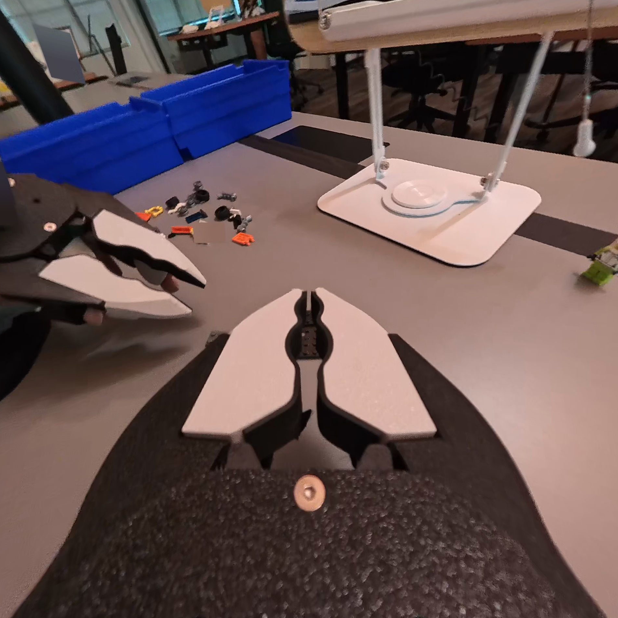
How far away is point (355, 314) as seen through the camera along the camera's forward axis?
0.349 feet

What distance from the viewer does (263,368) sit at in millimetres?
81

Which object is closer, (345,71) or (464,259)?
(464,259)

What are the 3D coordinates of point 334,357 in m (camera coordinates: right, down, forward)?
(0.008, 0.016, 0.086)

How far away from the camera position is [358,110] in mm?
2780

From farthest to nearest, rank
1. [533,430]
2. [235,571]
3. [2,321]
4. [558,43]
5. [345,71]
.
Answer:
[345,71] → [558,43] → [2,321] → [533,430] → [235,571]

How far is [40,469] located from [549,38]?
0.489 m

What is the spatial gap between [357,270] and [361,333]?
185 millimetres

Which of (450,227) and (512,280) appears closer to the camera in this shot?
(512,280)

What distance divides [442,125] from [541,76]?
47.97 inches

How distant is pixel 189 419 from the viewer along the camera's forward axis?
6.7 centimetres

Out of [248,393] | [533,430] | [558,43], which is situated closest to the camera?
[248,393]

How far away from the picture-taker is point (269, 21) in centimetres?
270.6

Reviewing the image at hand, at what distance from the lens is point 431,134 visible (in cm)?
45.3

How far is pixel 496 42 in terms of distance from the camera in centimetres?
104.8

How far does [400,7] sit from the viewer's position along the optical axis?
0.649 feet

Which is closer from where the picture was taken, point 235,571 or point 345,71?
point 235,571

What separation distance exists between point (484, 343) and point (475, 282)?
0.066m

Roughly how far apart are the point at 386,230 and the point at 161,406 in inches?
11.37

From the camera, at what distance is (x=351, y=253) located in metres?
0.291

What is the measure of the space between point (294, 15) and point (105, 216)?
0.273 metres

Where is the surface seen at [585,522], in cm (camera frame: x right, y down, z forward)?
(14.0, 10.8, 13.2)

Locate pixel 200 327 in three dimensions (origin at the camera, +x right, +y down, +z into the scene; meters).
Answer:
(-0.106, 0.018, 0.256)
